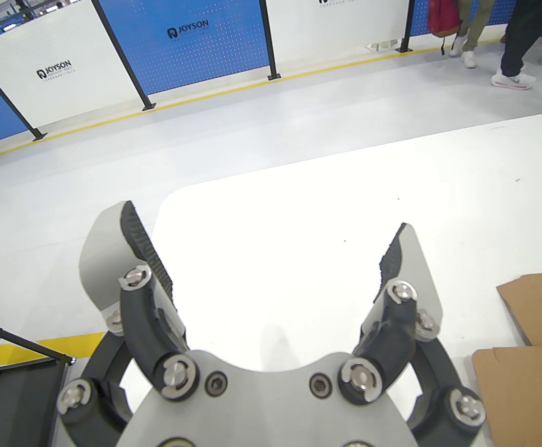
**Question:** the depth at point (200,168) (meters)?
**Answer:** About 1.697 meters.

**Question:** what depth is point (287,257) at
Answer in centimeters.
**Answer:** About 32.8 centimeters.

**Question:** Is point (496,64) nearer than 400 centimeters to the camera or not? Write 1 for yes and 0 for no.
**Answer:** 1

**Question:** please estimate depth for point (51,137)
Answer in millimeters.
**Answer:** About 2541 millimeters.

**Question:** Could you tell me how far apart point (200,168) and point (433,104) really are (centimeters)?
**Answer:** About 175.5 centimeters.

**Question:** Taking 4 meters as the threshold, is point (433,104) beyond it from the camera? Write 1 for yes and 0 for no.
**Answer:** 0

